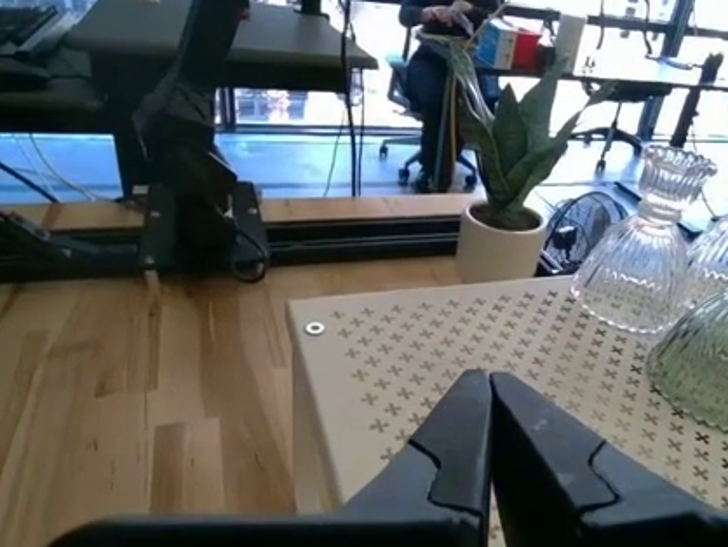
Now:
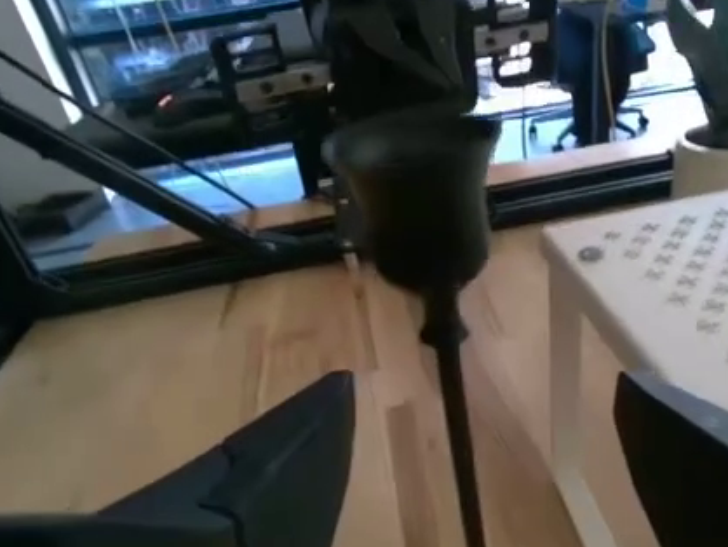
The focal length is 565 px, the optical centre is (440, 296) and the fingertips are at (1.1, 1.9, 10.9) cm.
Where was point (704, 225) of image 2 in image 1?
[406, 316]
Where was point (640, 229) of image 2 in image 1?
[360, 312]
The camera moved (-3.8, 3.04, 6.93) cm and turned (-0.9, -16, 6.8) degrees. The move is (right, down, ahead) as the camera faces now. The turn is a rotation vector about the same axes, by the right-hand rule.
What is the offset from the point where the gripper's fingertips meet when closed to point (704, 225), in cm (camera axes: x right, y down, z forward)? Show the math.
Same point in image 1: (406, 316)
Lens distortion: small
Corrected for the turn = (406, 316) rotated by (0.9, 16, -6.8) degrees = (568, 302)
Disparity in x = 568 − 704 = -136 px
Pixels from centre = 568 − 440 = 128 px
Depth = (focal length × move right − pixels from centre × move ahead) ÷ disparity = (565 × (-3.8) − 128 × 6.93) ÷ (-136) = (-2147 − 887.04) ÷ (-136) = -3034.04 ÷ (-136) = 22.3 cm
Right of the camera = (x − centre x) × depth ÷ focal length = (704 − 440) × 22.3 ÷ 565 = 10.4 cm
Down from the camera = (y − centre y) × depth ÷ focal length = (225 − 296) × 22.3 ÷ 565 = -2.8 cm
Offset = (right, down, depth) − fingertips = (10.4, -2.8, 22.3) − (1.1, 1.9, 10.9) = (9.3, -4.7, 11.4) cm
Between the fingers? no
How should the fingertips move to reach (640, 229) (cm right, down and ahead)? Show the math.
Same point in image 1: (360, 312)
Lens distortion: small
Corrected for the turn = (360, 312) rotated by (0.9, 16, -6.8) degrees = (520, 303)
Disparity in x = 520 − 640 = -120 px
Pixels from centre = 520 − 440 = 80 px
Depth = (focal length × move right − pixels from centre × move ahead) ÷ disparity = (565 × (-3.8) − 80 × 6.93) ÷ (-120) = (-2147 − 554.4) ÷ (-120) = -2701.4 ÷ (-120) = 22.5 cm
Right of the camera = (x − centre x) × depth ÷ focal length = (640 − 440) × 22.5 ÷ 565 = 8.0 cm
Down from the camera = (y − centre y) × depth ÷ focal length = (229 − 296) × 22.5 ÷ 565 = -2.7 cm
Offset = (right, down, depth) − fingertips = (8.0, -2.7, 22.5) − (1.1, 1.9, 10.9) = (6.9, -4.6, 11.6) cm
Between the fingers? no
